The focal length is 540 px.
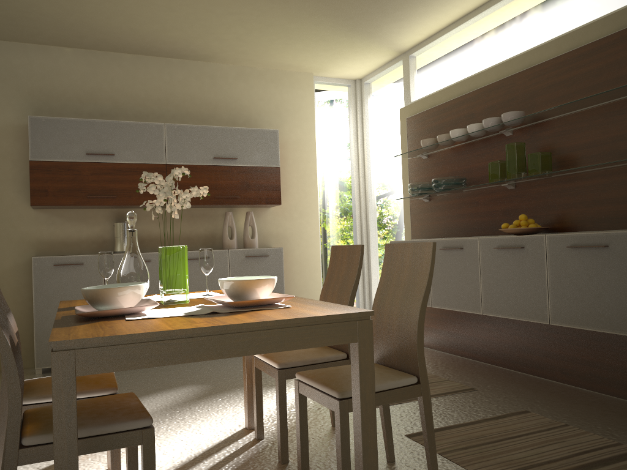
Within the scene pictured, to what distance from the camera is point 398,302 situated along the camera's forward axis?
2.37 m

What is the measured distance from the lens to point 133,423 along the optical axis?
5.79 feet

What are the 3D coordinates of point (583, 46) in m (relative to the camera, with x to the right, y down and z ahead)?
(1.76, -1.23, 3.53)

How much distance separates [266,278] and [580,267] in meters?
2.01

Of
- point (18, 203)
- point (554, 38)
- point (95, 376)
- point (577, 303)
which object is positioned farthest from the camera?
point (18, 203)

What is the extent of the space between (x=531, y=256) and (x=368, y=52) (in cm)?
302

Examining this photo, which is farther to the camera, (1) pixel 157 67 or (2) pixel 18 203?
(1) pixel 157 67

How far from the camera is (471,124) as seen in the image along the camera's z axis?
4222 mm

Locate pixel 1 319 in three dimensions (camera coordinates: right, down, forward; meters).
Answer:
(-1.00, 0.27, 1.73)

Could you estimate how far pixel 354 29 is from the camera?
5.00 meters

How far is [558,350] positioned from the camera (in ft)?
12.4

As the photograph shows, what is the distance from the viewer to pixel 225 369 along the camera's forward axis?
461 cm

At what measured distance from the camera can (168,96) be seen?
553cm

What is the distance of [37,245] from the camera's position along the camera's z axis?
5.00m

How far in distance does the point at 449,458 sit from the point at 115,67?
466cm

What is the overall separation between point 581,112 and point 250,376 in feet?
8.84

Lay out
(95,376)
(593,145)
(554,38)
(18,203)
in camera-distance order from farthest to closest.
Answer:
1. (18,203)
2. (554,38)
3. (593,145)
4. (95,376)

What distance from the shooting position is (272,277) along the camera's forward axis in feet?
6.89

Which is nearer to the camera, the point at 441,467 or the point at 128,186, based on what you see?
the point at 441,467

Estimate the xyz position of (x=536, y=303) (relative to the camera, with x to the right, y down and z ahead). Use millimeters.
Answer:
(1438, 445, 3509)

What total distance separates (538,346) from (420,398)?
210 cm

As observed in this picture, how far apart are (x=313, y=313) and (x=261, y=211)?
4134 mm

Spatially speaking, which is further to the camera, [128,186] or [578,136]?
[128,186]
